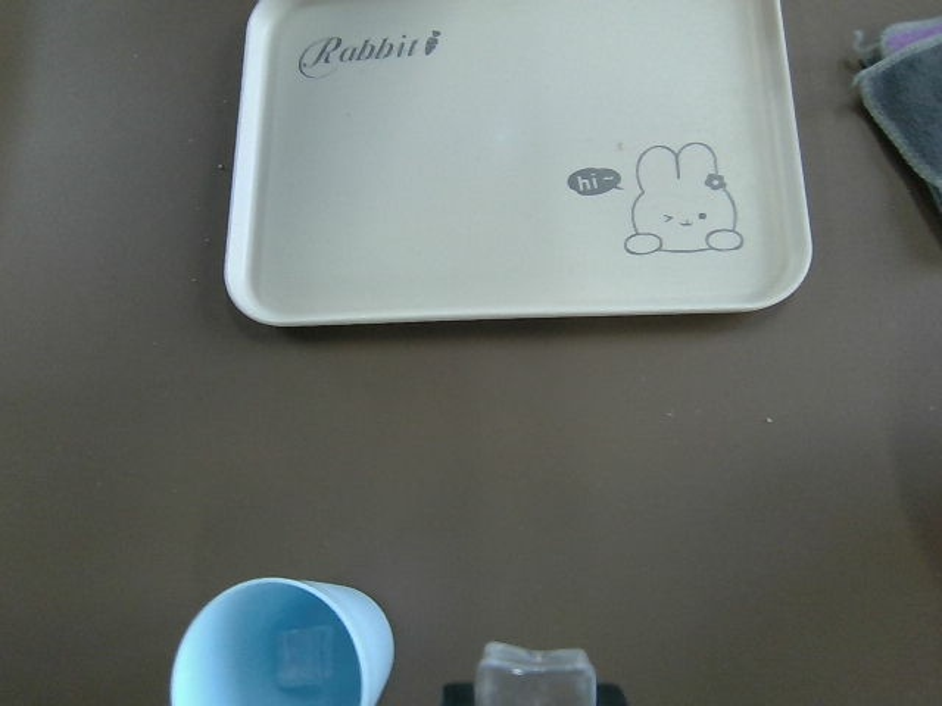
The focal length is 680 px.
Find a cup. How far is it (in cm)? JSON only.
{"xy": [275, 640], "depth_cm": 31.9}
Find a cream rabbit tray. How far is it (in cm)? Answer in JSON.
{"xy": [449, 158], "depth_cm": 38.7}
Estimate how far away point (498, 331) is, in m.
0.359
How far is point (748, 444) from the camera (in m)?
0.330
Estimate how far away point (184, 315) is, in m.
0.385
